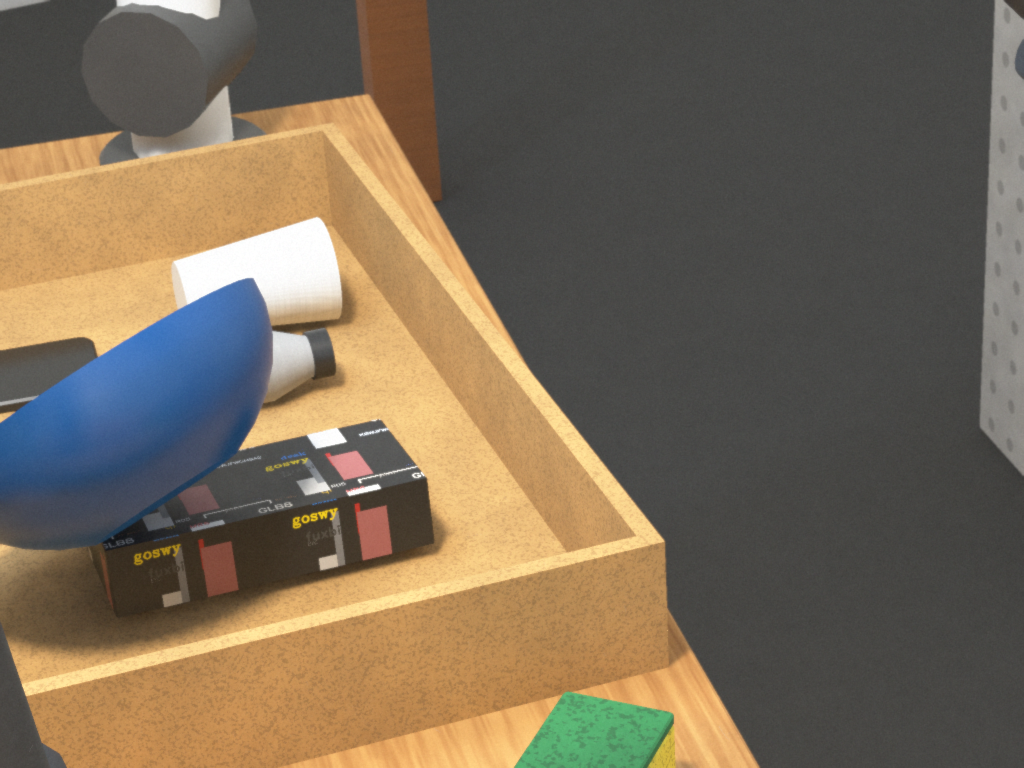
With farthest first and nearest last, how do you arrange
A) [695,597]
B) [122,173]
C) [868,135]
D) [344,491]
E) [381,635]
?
[868,135] > [695,597] > [122,173] > [344,491] > [381,635]

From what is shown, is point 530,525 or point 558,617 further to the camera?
point 530,525

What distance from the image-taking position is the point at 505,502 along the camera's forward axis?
1396 millimetres

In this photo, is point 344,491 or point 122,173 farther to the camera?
point 122,173

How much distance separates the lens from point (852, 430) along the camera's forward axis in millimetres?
3002

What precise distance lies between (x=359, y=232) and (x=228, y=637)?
548 millimetres

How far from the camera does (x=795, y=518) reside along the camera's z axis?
9.294ft

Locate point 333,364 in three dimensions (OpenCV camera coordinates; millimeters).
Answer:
(-109, -12, 1510)

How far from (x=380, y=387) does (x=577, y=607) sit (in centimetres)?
34.7

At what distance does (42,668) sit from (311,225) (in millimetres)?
410

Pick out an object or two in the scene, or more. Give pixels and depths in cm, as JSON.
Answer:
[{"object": "cup", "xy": [277, 269], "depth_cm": 156.4}]

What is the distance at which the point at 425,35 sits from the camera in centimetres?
354.2

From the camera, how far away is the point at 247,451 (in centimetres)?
138.4

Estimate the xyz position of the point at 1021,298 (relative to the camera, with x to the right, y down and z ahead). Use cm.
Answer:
(57.6, -9.7, 279.7)

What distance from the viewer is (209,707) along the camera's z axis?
1.168m

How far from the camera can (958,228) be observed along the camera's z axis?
3485mm

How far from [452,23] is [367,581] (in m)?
3.095

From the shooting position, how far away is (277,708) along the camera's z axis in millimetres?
1182
